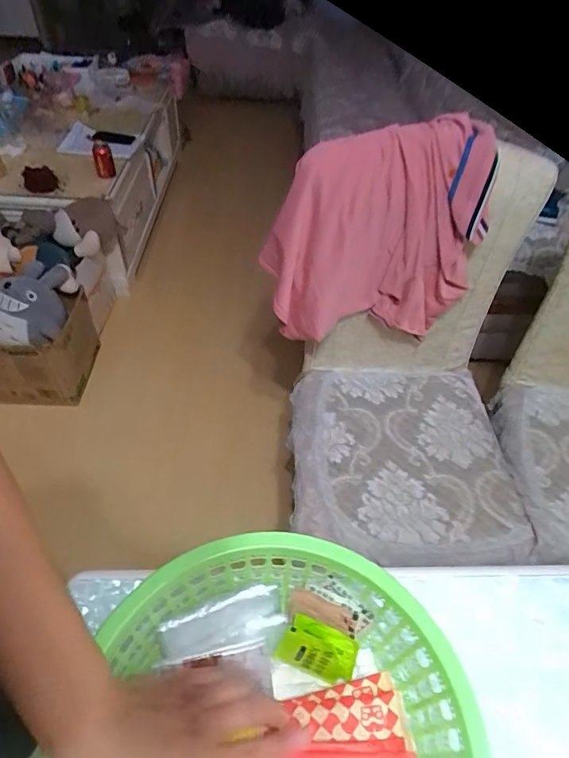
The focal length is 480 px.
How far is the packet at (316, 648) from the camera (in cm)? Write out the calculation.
Opposite edges: (282, 635), (355, 667)
Real size: about 7.6 cm
Size in pixels = sqrt((355 - 282)^2 + (667 - 635)^2) = 80 px
Distance from the camera = focal length * real size / size in pixels = 480 * 7.6 / 80 = 45.6 cm
